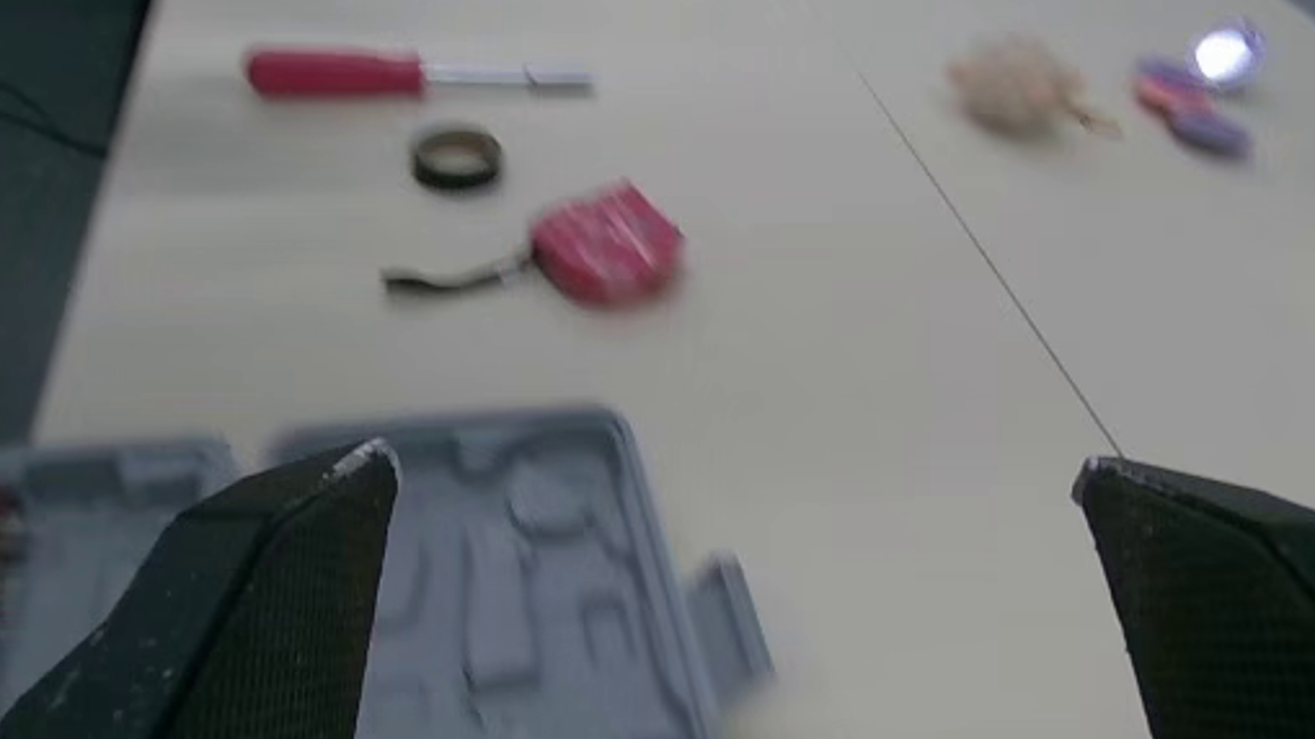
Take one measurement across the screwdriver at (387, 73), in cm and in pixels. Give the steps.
Actual size ≈ 17.2 cm
Opposite edges: (246, 73), (587, 73)
Apparent size = 587 - 246 = 341 px
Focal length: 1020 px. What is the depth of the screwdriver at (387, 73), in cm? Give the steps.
Depth = focal length · actual size / apparent size = 1020 · 17.2 / 341 = 51.4 cm
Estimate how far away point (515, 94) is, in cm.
53.1
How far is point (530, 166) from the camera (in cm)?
48.6
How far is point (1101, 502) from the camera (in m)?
0.098
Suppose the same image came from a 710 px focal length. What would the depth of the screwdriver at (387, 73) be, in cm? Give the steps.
Depth = focal length · actual size / apparent size = 710 · 17.2 / 341 = 35.8 cm
